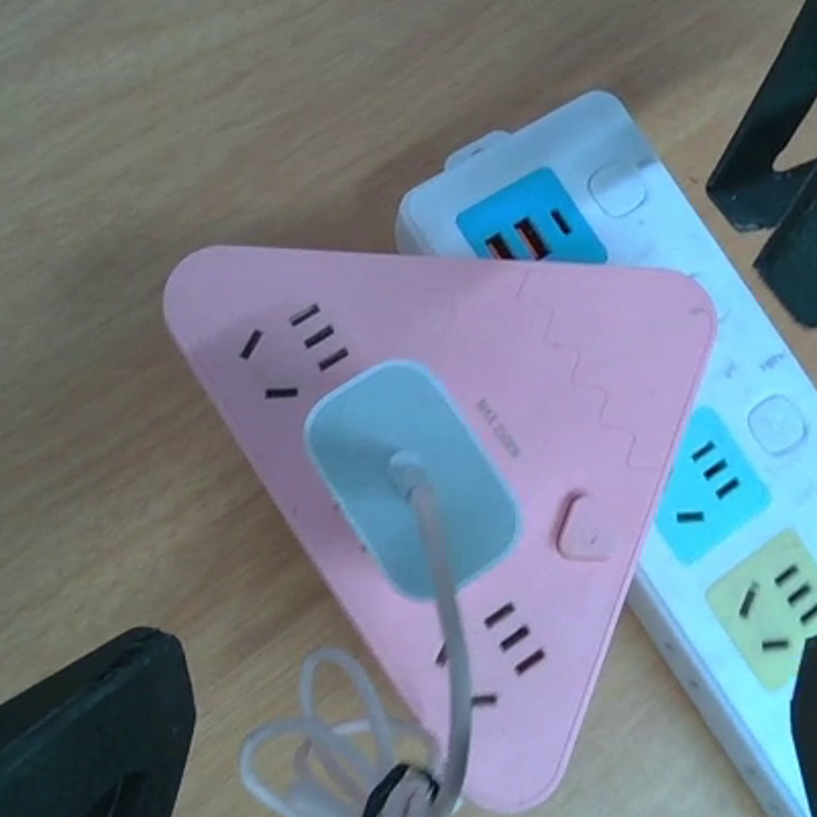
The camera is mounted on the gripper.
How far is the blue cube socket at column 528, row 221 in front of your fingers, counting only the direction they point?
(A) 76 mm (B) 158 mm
B
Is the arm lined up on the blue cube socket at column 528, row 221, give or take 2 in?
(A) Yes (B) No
A
